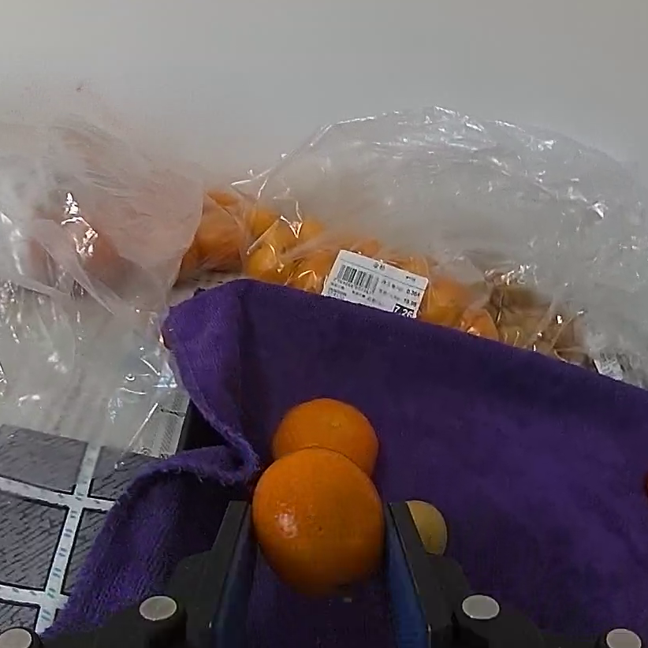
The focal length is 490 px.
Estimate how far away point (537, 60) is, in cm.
28.0
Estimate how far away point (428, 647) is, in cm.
6.9
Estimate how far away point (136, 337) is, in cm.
18.5
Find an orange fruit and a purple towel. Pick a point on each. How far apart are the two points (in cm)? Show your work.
Orange fruit: pixel (314, 505), depth ~ 10.3 cm
Purple towel: pixel (532, 452), depth ~ 24.3 cm
Difference across the image ~ 11.6 cm
Depth difference = 24.3 - 10.3 = 14.0 cm
Straight-line distance = sqrt(difference across the image**2 + depth difference**2) = sqrt(11.6**2 + 14.0**2) = 18.2 cm
